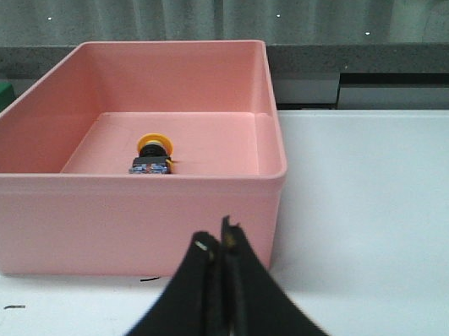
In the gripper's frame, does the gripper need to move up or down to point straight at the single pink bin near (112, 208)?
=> down
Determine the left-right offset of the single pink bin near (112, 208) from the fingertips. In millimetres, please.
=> 72 mm to the left
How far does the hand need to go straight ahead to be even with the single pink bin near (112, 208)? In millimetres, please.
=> approx. 158 mm
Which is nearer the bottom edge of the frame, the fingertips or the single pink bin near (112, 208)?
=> the fingertips
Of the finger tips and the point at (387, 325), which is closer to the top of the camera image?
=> the finger tips
